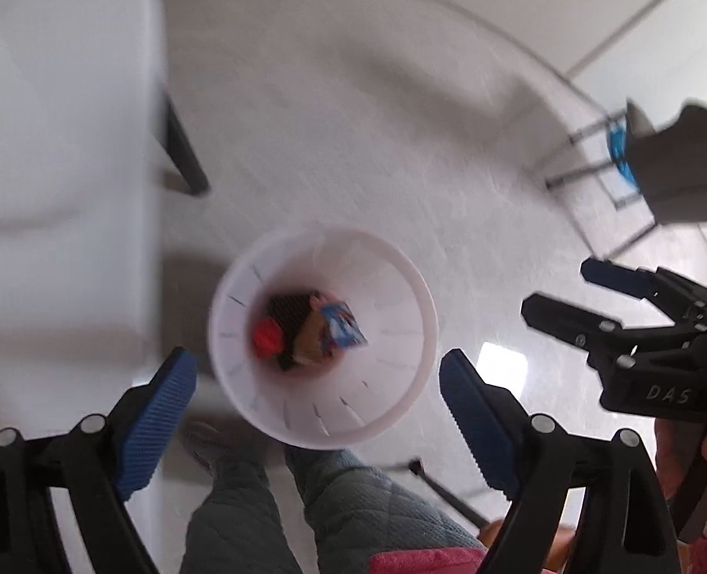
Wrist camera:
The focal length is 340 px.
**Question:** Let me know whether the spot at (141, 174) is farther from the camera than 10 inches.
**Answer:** No.

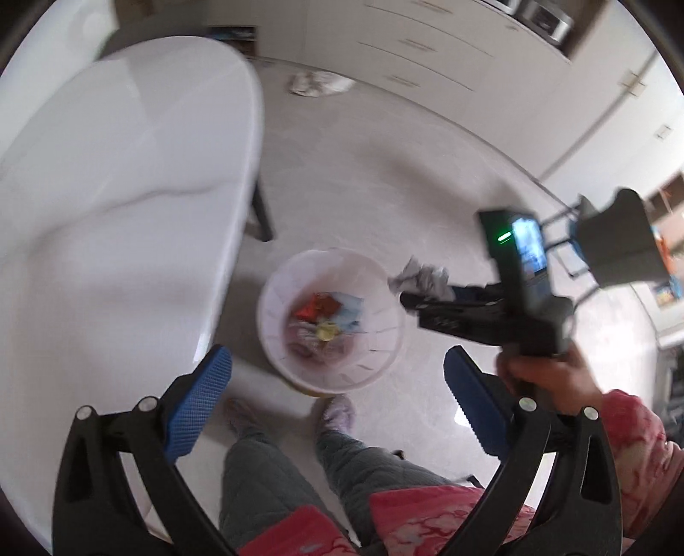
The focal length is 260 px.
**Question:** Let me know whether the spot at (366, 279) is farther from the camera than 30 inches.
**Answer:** No.

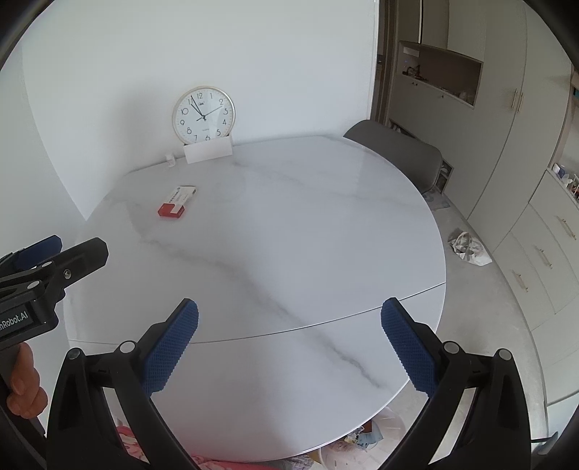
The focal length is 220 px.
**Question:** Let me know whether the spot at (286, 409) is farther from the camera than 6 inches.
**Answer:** Yes.

